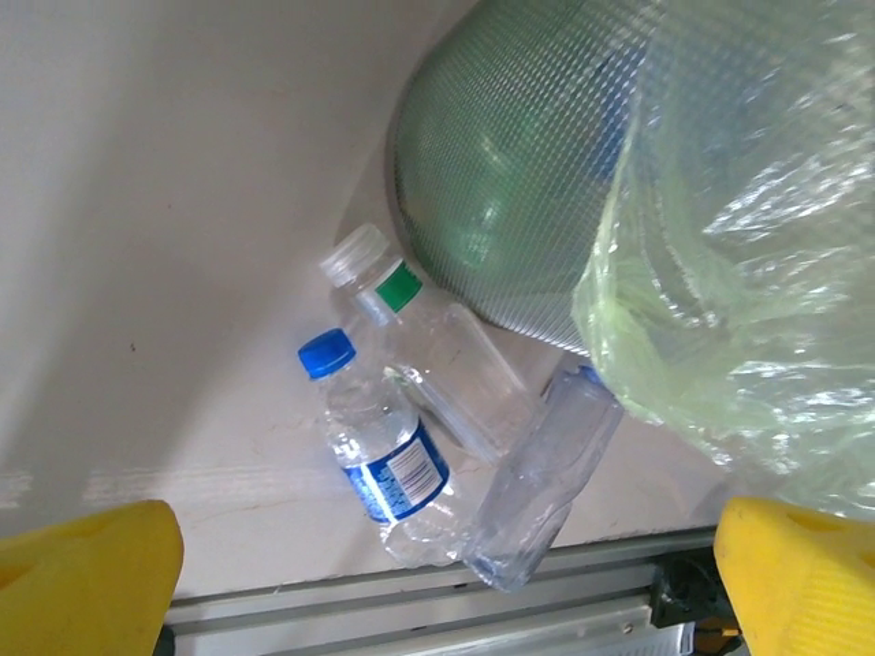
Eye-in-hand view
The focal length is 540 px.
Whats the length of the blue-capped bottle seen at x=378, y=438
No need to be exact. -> It measures roughly 163 mm.
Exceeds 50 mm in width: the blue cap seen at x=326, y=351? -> no
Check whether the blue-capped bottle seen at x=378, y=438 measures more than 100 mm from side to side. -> no
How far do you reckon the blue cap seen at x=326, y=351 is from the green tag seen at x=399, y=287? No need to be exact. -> Somewhere around 56 mm.
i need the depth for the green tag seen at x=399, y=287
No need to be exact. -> 311 mm from the camera.
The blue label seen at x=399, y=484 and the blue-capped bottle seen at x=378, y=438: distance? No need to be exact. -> roughly 29 mm
